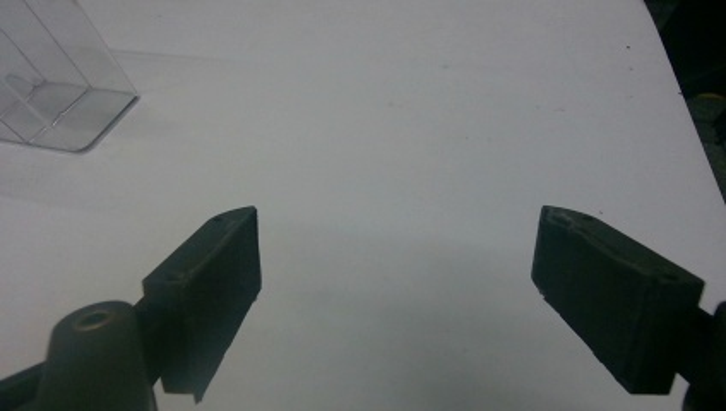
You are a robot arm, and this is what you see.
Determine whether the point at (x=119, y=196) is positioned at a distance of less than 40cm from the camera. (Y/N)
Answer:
Y.
